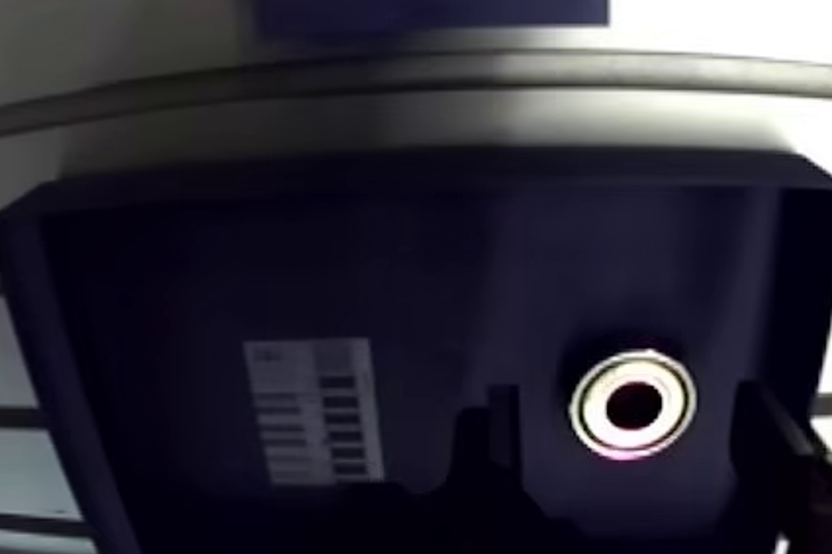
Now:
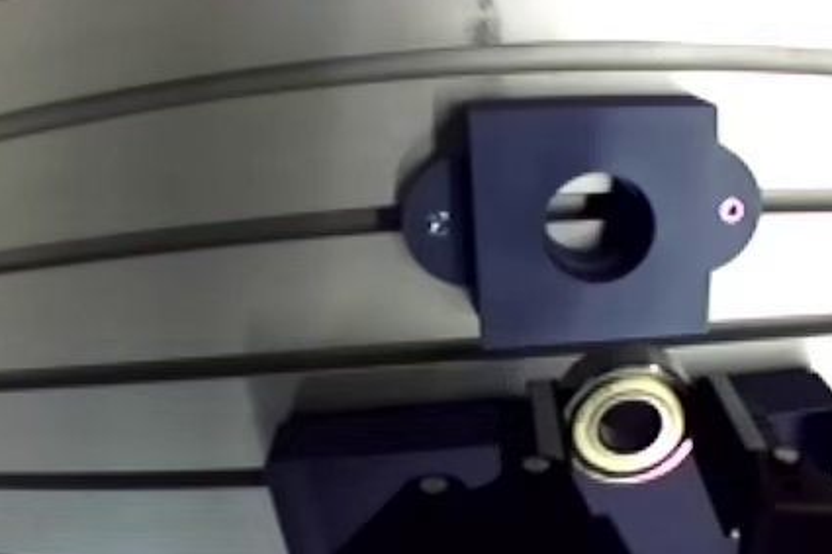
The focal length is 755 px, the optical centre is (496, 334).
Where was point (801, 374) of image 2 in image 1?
[781, 151]
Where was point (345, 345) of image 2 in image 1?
[116, 80]
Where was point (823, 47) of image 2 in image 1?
out of view
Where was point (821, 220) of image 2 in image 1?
out of view
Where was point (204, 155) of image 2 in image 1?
out of view
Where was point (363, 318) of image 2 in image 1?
[136, 39]
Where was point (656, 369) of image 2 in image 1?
moved
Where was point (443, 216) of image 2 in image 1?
out of view
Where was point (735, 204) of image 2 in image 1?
out of view
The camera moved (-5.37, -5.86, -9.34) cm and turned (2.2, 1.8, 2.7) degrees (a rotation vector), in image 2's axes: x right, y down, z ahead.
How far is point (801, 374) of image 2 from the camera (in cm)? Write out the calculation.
Match in image 1: (781, 151)
Lens distortion: too large to triangulate
Depth by eye ~ 27.5 cm
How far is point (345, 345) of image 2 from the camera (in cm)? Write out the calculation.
Match in image 1: (116, 80)
Lens distortion: too large to triangulate
Depth by eye ~ 26.2 cm
